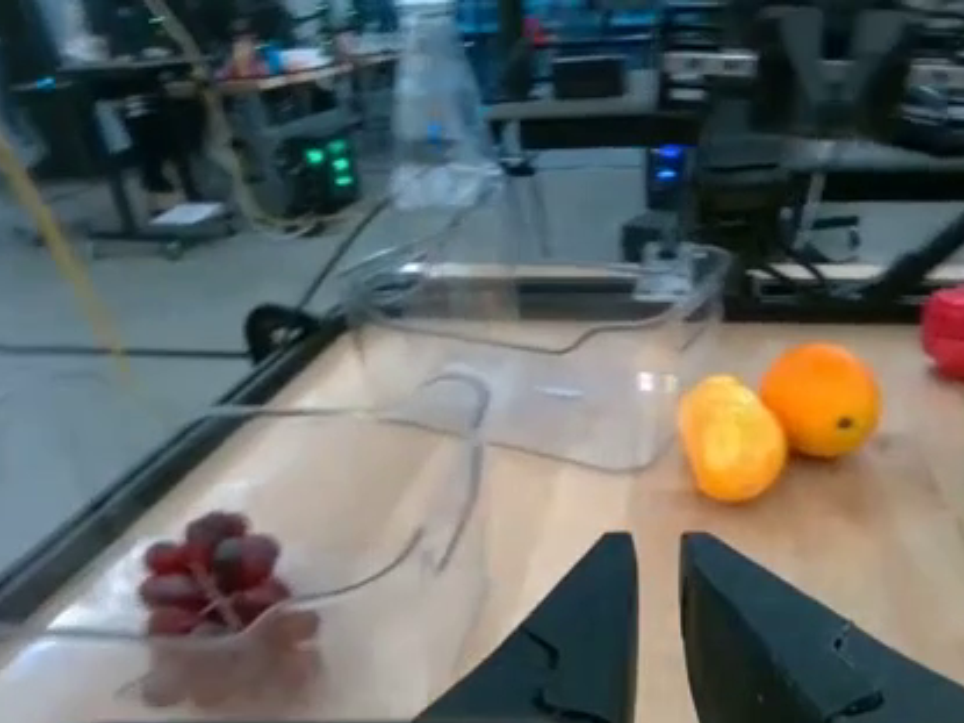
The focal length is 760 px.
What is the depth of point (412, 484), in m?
0.481
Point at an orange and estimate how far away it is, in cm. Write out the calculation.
Location: (821, 394)
Edge pixels: (792, 347), (855, 447)
Size in pixels = sqrt((855 - 792)^2 + (447 - 347)^2) = 118 px
Real size: about 7.3 cm
Distance = focal length * real size / size in pixels = 760 * 7.3 / 118 = 47.0 cm
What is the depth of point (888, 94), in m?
0.361
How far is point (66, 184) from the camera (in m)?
3.953
